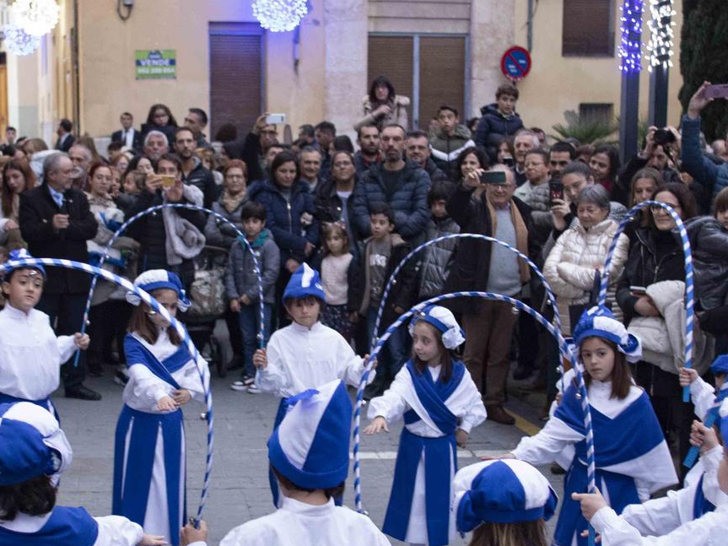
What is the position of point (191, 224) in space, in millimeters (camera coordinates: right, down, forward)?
(-1748, -495, 12807)

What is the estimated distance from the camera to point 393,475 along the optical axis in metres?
8.31

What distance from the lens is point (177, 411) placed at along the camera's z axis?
745cm

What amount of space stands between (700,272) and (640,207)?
0.57 m

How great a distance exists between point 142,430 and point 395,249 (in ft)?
16.7

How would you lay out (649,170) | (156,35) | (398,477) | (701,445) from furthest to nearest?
1. (156,35)
2. (649,170)
3. (398,477)
4. (701,445)

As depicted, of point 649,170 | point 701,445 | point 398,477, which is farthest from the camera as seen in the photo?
point 649,170

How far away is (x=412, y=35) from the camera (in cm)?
2414

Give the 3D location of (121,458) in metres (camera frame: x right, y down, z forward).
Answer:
(-1.45, 1.11, 7.47)

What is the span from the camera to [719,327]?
7973mm

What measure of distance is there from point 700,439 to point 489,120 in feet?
33.3

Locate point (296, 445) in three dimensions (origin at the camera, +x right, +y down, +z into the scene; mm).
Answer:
(-219, 554, 4069)

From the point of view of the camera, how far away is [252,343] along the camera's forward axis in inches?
506

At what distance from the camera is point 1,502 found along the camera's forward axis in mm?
3947

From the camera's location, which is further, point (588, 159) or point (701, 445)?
point (588, 159)

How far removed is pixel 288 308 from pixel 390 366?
4.45 metres

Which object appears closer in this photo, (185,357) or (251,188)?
(185,357)

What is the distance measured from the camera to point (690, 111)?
33.4ft

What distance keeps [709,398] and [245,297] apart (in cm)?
719

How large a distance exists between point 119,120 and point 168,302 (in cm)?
1556

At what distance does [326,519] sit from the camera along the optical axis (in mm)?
4083

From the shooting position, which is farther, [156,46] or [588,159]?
[156,46]

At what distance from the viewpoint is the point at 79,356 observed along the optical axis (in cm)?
1188
